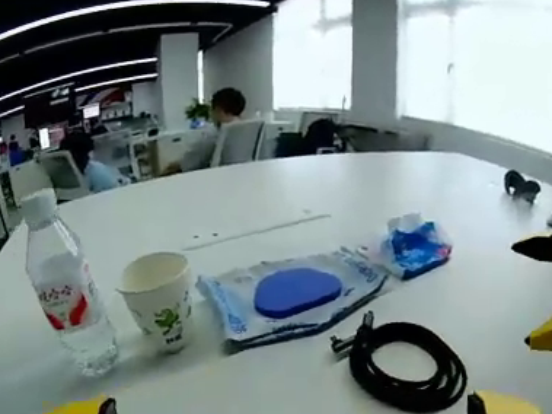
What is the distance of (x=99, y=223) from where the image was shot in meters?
0.631

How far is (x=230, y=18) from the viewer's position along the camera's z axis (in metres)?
4.826

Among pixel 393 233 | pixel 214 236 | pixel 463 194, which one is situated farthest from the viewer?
pixel 463 194

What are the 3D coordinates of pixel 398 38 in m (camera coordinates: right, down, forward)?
(1.131, -1.687, 2.503)

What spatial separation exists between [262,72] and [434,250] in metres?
4.940

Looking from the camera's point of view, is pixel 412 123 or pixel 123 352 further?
pixel 412 123

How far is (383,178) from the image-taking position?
3.038ft

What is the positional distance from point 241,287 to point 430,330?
0.224 meters

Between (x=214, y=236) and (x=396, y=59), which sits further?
(x=396, y=59)

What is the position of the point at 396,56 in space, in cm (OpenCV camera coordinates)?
(112.2, -151.1, 257.3)

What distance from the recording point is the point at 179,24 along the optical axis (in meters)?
4.476

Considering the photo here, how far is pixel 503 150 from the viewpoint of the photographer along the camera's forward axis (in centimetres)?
189.0

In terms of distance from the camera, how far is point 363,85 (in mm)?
3046

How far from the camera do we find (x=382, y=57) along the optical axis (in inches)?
107.99

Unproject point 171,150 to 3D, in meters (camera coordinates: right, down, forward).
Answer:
(-1.047, -0.598, 2.976)

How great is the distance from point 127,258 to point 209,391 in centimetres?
31.2

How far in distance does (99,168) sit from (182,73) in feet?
13.739

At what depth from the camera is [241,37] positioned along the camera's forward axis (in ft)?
16.908

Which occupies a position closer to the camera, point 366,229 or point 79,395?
point 79,395

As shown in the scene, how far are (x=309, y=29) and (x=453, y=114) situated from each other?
2.368 m

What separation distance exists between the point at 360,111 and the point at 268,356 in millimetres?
3265

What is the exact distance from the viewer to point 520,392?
0.183m

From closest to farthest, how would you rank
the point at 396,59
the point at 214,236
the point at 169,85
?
the point at 214,236
the point at 396,59
the point at 169,85
